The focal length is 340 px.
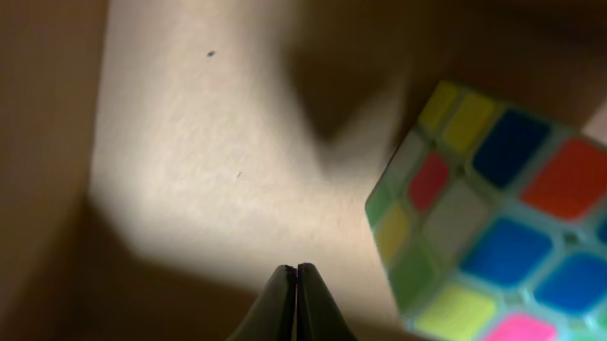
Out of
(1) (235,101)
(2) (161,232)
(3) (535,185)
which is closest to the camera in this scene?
(3) (535,185)

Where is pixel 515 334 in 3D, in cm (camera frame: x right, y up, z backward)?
(5.0, -3.8, -8.1)

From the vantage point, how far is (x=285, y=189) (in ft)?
0.426

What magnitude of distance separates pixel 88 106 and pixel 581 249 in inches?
5.53

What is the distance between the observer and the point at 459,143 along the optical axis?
0.089 meters

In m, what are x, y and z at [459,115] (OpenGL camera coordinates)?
(0.043, 0.015, -0.094)

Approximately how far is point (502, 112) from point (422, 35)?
4.2 centimetres

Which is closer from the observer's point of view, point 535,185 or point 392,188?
point 535,185

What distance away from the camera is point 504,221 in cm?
7.0

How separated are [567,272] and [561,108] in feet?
0.231

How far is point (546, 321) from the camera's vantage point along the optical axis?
0.259ft

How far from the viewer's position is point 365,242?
5.50 inches

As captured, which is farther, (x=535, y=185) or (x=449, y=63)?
(x=449, y=63)

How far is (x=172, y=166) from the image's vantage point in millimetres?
125

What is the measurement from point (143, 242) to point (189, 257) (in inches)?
0.78

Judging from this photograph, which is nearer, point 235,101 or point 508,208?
point 508,208

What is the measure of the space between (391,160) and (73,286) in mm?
138

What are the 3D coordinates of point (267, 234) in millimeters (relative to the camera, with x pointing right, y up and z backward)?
(-14, -26, -138)

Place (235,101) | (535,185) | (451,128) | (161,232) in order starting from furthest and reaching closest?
(161,232)
(235,101)
(451,128)
(535,185)

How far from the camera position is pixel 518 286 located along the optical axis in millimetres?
75

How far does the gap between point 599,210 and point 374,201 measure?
0.064 metres

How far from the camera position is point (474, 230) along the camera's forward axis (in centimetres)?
7.3

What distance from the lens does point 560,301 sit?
0.252ft
